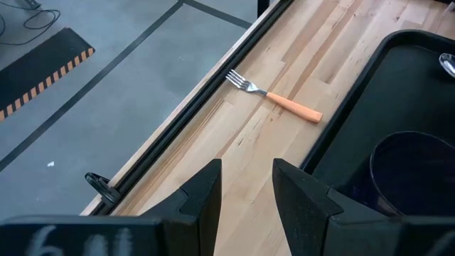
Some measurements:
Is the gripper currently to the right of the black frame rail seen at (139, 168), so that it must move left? yep
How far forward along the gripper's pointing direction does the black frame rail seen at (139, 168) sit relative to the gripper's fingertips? 26.5 cm
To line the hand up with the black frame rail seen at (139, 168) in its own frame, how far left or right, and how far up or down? 17.1 cm left, 14.8 cm down
